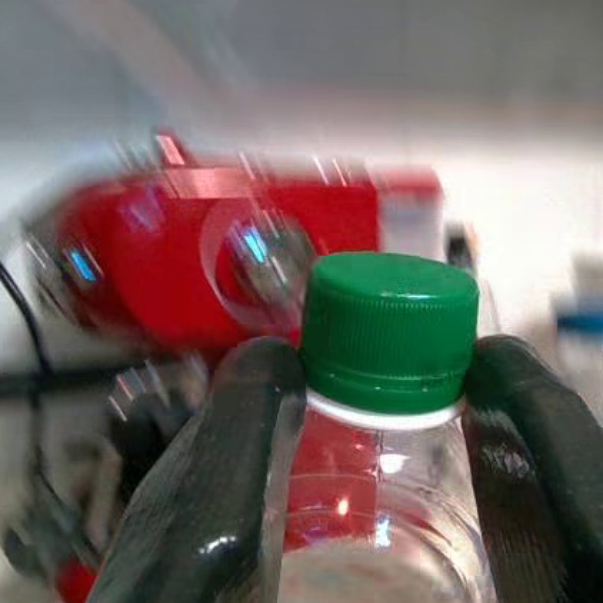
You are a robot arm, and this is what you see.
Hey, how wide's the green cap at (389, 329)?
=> 2.6 centimetres
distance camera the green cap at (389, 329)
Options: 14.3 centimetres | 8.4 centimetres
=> 8.4 centimetres
